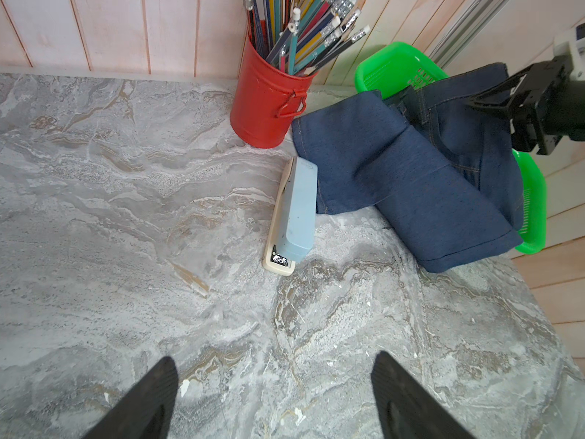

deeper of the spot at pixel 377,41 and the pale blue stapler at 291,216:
The spot at pixel 377,41
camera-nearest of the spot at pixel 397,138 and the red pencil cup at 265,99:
The red pencil cup at 265,99
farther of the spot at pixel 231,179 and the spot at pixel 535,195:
The spot at pixel 535,195
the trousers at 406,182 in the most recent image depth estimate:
34cm
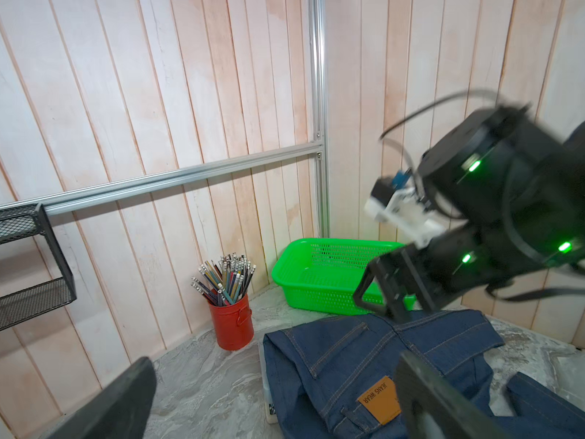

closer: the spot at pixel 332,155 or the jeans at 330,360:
The jeans at 330,360
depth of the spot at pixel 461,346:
44cm
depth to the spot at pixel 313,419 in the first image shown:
25cm
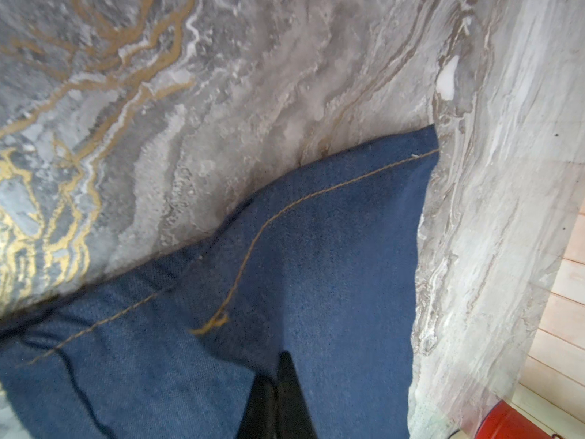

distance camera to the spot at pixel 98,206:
8cm
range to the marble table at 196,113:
9cm
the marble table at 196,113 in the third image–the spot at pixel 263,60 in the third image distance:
3cm
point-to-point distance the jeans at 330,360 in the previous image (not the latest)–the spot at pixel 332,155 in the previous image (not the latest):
59cm
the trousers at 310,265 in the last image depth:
13cm
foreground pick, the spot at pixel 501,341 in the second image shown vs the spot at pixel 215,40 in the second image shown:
The spot at pixel 501,341 in the second image shown
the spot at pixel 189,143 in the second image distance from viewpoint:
55cm
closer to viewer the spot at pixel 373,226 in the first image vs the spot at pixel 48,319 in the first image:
The spot at pixel 48,319 in the first image
